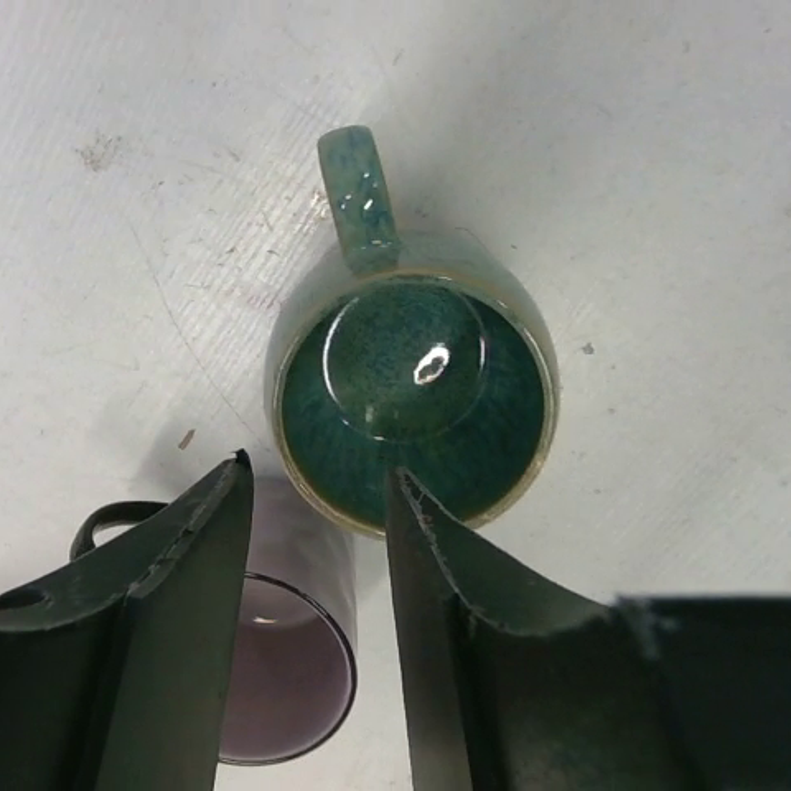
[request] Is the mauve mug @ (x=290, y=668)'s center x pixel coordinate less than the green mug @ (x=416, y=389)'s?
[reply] yes
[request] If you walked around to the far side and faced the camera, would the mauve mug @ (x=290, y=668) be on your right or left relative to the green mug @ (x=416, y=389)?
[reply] right
